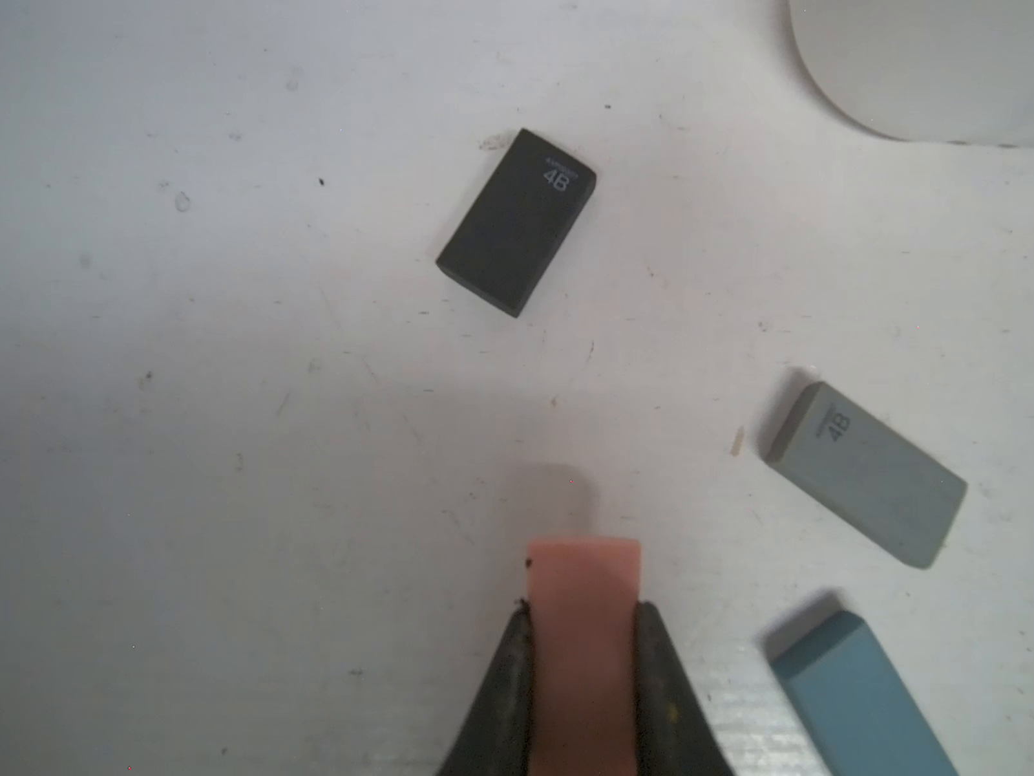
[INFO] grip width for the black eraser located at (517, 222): 2.6 cm.
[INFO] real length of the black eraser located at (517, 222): 4.5 cm.
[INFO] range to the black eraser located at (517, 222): 11.8 cm.
